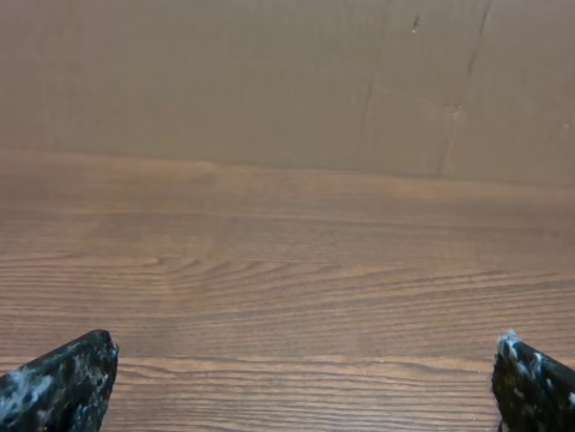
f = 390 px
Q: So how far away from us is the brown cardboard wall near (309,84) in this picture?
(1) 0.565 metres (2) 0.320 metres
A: 1
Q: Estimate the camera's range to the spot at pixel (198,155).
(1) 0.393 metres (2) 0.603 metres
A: 2
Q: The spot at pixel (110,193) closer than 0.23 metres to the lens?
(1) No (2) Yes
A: 1
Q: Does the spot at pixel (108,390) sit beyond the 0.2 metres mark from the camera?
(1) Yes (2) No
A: 2
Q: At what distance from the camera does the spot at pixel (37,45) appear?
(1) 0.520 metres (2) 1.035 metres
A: 1
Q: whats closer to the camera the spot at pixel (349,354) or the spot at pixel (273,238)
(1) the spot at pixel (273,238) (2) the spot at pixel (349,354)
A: 2
